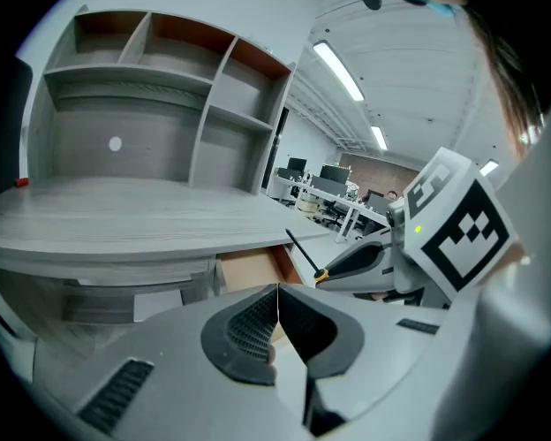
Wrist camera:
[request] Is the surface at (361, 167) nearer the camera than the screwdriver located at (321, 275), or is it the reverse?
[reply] screwdriver located at (321, 275)
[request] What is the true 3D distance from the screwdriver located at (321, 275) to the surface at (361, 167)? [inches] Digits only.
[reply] 213.5
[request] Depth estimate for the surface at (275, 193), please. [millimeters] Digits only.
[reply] 3934
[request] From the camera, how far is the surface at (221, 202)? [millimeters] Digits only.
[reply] 338
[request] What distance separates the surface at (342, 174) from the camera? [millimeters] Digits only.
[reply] 2232
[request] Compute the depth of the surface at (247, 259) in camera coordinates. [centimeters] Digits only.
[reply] 34.1
